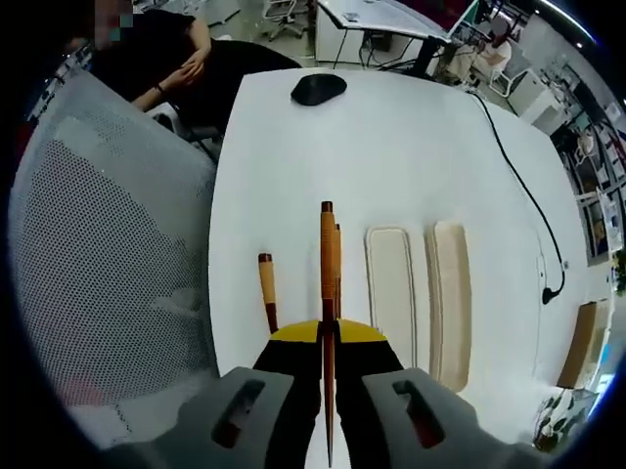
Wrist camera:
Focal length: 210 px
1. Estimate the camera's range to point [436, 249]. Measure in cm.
approx. 22.9 centimetres
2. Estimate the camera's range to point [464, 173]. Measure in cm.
approx. 27.7 centimetres
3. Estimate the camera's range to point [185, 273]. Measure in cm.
approx. 21.4 centimetres
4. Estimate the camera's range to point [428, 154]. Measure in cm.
approx. 28.1 centimetres
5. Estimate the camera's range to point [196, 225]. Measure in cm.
approx. 24.2 centimetres
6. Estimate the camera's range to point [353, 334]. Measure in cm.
approx. 8.9 centimetres
